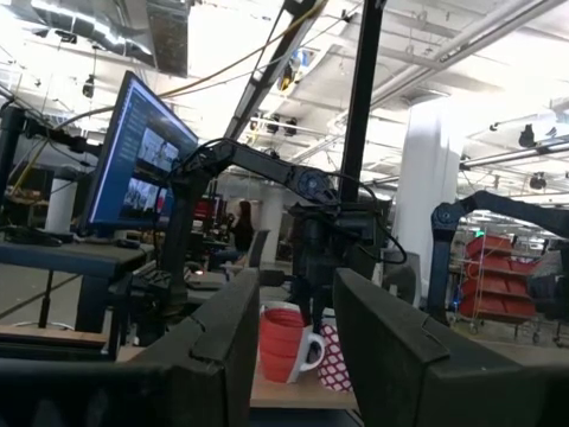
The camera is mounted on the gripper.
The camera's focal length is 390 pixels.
how far away is the surface at (539,58) from the camera in this shot
Round it. By my estimate, the surface at (539,58) is 3.2 m from the camera.
What distance is the surface at (63,236) from the camera at? Round it. The distance between the lens and the surface at (63,236) is 1.1 m.
Find out if the surface at (13,145) is farther than 0.8 m from the camera Yep
I want to know how far the surface at (491,285) is from the camera. Round it. The surface at (491,285) lies at roughly 4.1 m from the camera.
What is the depth value of the surface at (0,19)? Round it. The estimated depth of the surface at (0,19) from the camera is 3.4 m.
Depth estimate for the surface at (221,215), please. Round it. The surface at (221,215) lies at roughly 4.1 m from the camera.
